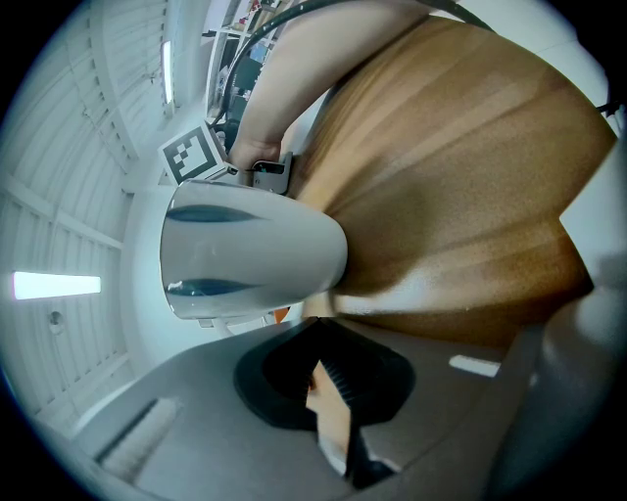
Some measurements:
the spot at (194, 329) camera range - 68.8 in
